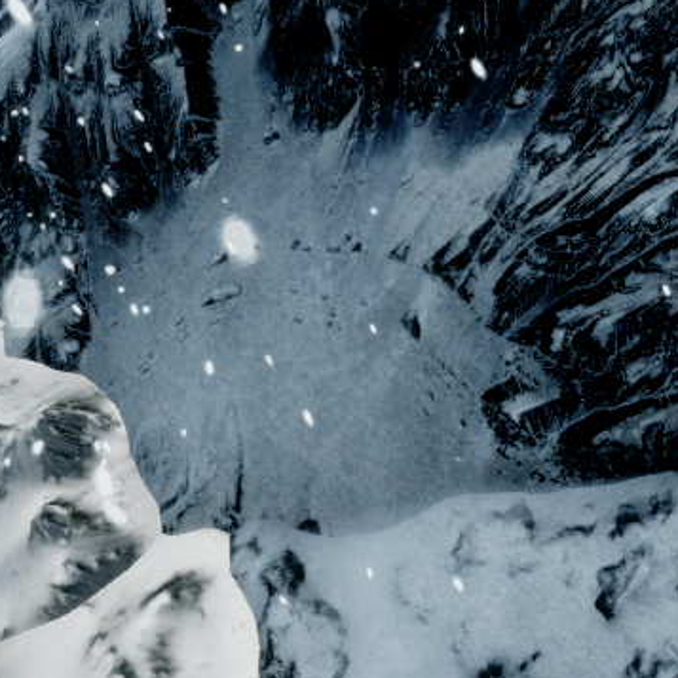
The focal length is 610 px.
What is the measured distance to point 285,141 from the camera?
19.5ft

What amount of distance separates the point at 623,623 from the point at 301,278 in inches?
139

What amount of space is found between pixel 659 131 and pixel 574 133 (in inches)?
21.6

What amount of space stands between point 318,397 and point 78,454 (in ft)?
7.35

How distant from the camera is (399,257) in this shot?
4682mm

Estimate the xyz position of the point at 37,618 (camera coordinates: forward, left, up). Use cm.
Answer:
(486, 224, -211)

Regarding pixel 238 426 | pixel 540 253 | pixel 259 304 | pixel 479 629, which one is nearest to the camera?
pixel 479 629

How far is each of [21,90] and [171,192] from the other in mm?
2940

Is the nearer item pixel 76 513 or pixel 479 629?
pixel 479 629

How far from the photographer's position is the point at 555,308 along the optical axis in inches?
143

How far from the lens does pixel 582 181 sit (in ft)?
12.1

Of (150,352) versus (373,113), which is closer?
(373,113)

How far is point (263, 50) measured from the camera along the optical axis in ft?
21.1

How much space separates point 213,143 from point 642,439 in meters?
4.94

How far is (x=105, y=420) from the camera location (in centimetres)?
578

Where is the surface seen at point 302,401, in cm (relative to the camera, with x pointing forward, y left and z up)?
(478, 26, -49)

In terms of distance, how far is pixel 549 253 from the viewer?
3713 mm

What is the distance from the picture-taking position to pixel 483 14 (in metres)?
4.53

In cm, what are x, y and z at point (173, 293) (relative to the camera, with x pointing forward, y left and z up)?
(612, 155, 44)

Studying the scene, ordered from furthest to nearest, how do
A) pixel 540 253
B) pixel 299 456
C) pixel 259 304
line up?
pixel 259 304 → pixel 299 456 → pixel 540 253

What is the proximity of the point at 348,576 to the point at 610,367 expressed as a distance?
7.34 ft

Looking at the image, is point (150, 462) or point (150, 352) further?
point (150, 352)

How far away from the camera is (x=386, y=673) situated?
366cm
